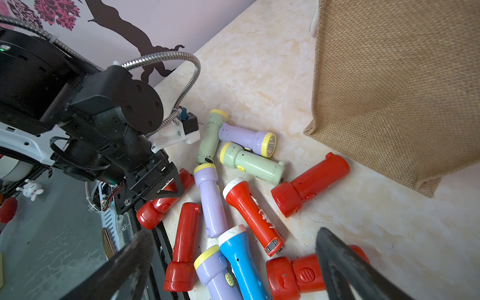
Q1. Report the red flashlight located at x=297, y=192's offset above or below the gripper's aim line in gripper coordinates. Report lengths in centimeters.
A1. down 8.5 cm

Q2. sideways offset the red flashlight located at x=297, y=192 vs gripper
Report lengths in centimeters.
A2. right 9.4 cm

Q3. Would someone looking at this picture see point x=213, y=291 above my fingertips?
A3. no

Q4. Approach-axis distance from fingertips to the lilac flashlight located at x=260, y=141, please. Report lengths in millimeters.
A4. 217 mm

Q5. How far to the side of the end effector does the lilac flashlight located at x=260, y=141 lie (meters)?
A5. right 0.047 m

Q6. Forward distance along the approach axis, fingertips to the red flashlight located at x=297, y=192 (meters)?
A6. 0.135 m

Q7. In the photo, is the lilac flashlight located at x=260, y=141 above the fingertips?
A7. yes

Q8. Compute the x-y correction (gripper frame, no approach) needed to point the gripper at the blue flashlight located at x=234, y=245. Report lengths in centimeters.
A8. left 0.1 cm, down 14.4 cm

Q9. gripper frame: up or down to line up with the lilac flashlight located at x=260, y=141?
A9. down

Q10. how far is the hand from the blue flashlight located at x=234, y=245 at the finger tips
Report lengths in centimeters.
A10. 17.2 cm

